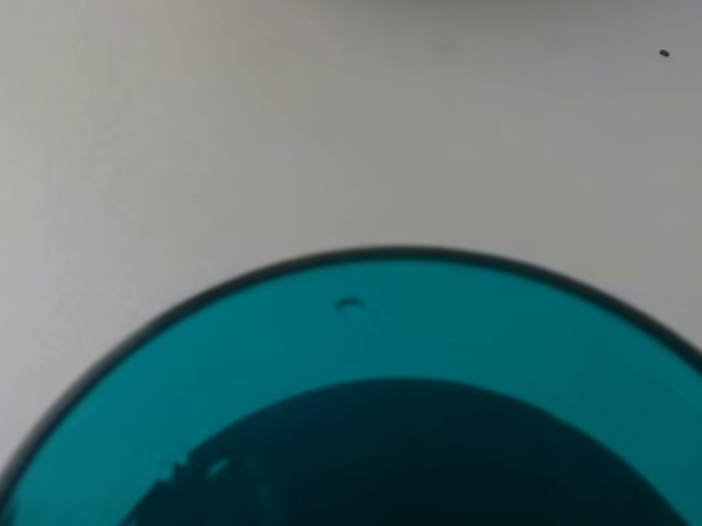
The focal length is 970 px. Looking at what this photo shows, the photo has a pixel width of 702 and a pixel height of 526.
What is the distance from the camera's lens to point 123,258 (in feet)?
0.704

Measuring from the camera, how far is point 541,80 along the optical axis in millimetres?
239

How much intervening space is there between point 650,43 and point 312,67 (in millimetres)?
84

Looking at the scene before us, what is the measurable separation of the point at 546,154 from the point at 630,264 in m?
0.034

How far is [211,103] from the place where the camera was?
24.0 centimetres

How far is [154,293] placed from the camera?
0.209 metres

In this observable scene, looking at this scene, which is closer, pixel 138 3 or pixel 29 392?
pixel 29 392

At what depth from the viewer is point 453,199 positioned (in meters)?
0.219

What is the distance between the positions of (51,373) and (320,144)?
80 mm

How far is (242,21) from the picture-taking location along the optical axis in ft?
0.844

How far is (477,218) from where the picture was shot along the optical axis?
21.6 centimetres

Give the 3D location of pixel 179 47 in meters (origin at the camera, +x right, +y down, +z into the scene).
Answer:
(-0.044, -0.056, 0.253)

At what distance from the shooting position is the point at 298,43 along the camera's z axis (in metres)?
0.251

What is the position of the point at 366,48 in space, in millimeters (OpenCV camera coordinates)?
(4, -55, 249)

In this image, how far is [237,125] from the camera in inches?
9.28

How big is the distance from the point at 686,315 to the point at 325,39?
0.375 ft

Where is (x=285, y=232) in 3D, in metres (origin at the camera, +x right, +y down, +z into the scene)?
(-0.015, -0.007, 0.216)

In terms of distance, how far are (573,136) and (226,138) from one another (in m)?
0.082

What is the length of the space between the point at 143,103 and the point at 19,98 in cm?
3.2
